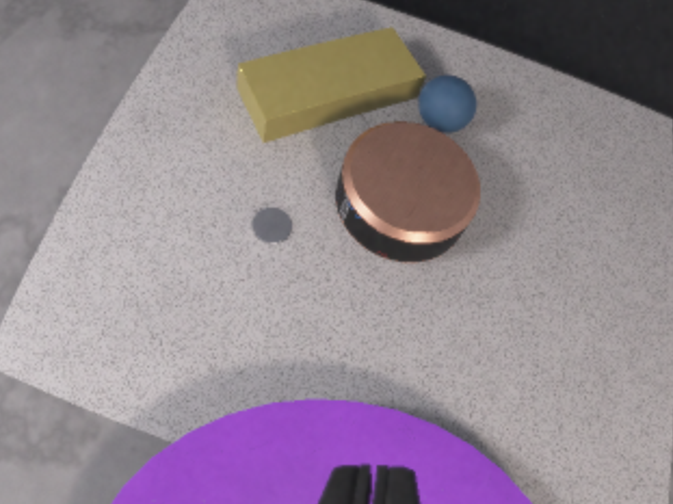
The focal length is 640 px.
what is distance of the ball at x=446, y=104 to the camera
Report lengths in cm. Return JSON.
Answer: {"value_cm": 40.0}
Report the depth value at the block at x=327, y=83. Report lengths in cm. Return JSON.
Answer: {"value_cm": 40.4}
What distance is there between point x=193, y=381 and the block at x=327, y=83 in cm? Return JSON.
Answer: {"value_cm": 20.4}
how far away is the can at x=407, y=191 from the camera in this shot
Report lengths in cm. Return JSON.
Answer: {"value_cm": 36.5}
Who is nearer to the camera, the coin at x=271, y=226 or point x=185, y=401? Return JSON.
Answer: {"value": "point x=185, y=401"}
Between the can at x=407, y=191 and the coin at x=271, y=226, how far is it in cm? Return JSON.
Answer: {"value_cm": 8.3}
